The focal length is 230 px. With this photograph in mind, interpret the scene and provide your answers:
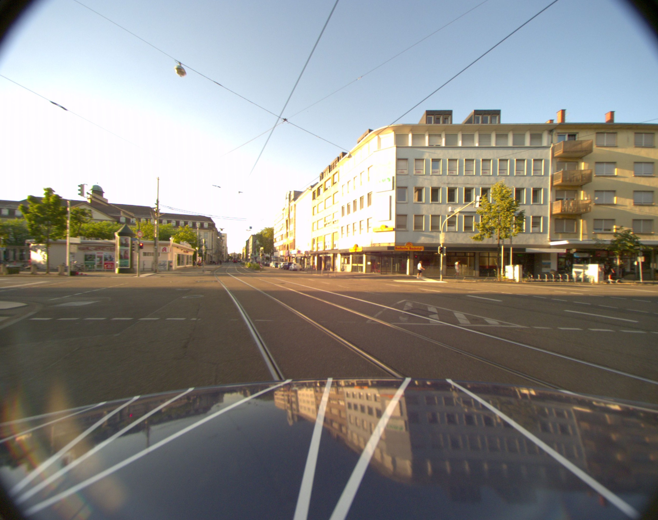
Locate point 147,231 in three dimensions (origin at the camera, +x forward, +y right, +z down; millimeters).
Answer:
(48366, -38274, -6548)

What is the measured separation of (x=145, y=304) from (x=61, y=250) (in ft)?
121

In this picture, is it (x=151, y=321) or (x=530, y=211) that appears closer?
(x=151, y=321)

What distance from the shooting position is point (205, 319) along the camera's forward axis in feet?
21.6

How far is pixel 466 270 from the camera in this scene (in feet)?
82.4

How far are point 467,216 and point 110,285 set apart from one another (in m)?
31.5

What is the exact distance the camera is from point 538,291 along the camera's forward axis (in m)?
14.1

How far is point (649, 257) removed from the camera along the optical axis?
24.7 metres

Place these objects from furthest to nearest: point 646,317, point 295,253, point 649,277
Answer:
point 295,253
point 649,277
point 646,317

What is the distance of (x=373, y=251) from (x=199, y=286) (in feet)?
53.7

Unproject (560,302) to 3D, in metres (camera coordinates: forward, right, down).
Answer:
(10.40, 10.38, 1.79)

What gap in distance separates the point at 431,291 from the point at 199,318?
466 inches

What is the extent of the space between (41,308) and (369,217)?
82.9 ft

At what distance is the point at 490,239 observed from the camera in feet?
81.9

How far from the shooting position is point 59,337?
5.04 meters

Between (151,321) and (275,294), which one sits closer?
(151,321)

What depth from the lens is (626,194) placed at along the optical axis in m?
24.7

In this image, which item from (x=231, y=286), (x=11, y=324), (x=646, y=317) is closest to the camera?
(x=11, y=324)

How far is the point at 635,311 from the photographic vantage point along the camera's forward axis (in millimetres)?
8949

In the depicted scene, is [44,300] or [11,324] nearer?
[11,324]

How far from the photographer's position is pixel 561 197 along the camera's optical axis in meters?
24.9

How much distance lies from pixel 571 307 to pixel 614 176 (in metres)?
28.0

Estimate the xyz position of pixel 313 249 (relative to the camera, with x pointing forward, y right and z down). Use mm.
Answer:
(47029, -3434, -2575)
